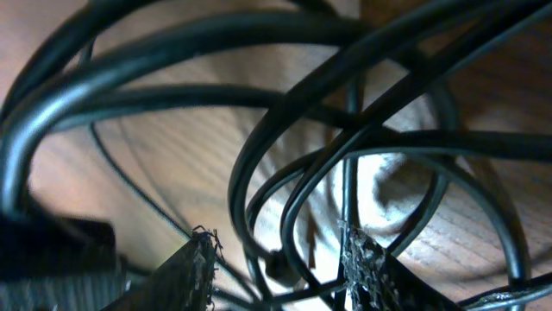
In the plane at right angles to the fingers, the tool must move to align with the black coil at <33, 115> by 1.6 inches to the left and 2.3 inches up.
From the lens, the black coil at <33, 115> is about 1.9 inches away.
